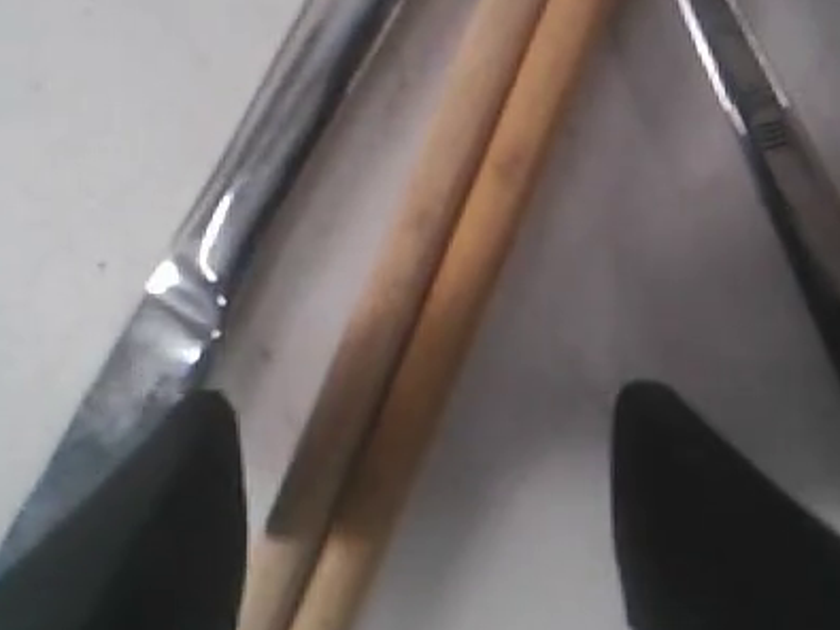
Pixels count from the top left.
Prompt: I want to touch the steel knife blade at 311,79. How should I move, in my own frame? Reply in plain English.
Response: Should be 1.2 cm to the left, 4.5 cm up and 3.3 cm forward.

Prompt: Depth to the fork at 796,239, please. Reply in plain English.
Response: Its depth is about 12.9 cm.

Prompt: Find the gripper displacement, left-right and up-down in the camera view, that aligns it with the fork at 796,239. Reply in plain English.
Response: Jog 4.8 cm to the right and 2.8 cm up.

